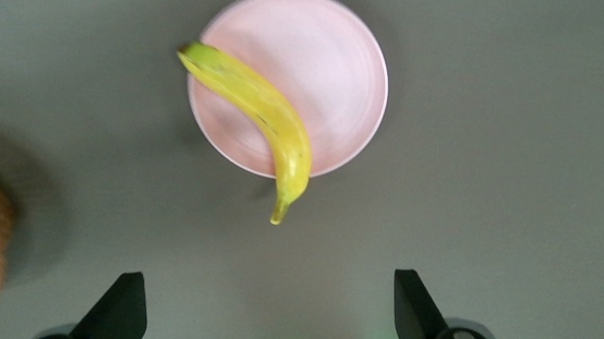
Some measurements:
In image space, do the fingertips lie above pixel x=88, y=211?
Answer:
No.
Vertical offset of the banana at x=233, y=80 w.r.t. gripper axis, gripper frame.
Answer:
Up by 0.07 m.
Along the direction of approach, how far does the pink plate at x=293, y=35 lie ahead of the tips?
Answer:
0.27 m.
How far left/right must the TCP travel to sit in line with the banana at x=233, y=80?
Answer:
Left by 0.05 m.
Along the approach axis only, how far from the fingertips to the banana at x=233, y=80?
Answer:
0.23 m.
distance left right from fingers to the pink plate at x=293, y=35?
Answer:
Right by 0.01 m.
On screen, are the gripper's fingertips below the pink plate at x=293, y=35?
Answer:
Yes.
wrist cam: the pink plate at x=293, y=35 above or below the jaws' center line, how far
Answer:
Up by 0.12 m.
